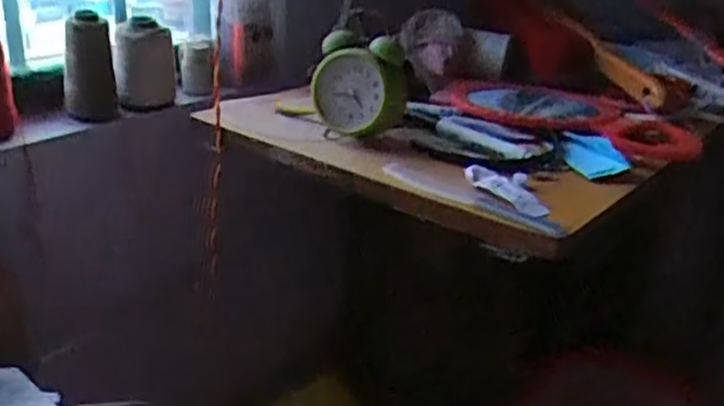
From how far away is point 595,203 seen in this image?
0.584 meters

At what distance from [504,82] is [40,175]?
53.1 centimetres

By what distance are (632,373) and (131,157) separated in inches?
35.96

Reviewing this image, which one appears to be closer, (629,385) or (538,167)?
(538,167)

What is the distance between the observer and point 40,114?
76.5cm

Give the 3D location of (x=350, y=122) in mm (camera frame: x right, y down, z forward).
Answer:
(-12, -78, 704)

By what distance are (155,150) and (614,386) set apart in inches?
34.43

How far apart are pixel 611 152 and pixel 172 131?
0.438 metres

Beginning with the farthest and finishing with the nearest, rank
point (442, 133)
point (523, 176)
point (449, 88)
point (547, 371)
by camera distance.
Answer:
point (547, 371) → point (449, 88) → point (442, 133) → point (523, 176)

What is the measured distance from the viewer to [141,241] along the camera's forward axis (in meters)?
0.824

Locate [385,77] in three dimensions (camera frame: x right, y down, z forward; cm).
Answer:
(2.1, -11.3, 65.4)

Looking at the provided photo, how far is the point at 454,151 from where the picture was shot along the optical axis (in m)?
0.670

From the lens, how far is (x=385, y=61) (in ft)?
2.159

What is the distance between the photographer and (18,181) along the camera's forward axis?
0.728m

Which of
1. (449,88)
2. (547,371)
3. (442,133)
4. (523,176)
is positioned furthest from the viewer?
(547,371)

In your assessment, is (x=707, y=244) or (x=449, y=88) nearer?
(x=449, y=88)

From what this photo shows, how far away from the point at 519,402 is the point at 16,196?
2.590 ft

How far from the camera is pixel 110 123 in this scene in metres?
0.780

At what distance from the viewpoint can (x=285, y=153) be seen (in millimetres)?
696

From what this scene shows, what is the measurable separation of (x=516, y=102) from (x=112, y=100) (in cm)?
43.3

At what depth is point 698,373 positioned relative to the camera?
1269mm

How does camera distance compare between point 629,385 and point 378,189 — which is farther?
point 629,385

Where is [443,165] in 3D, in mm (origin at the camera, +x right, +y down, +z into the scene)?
(72, -34, 644)
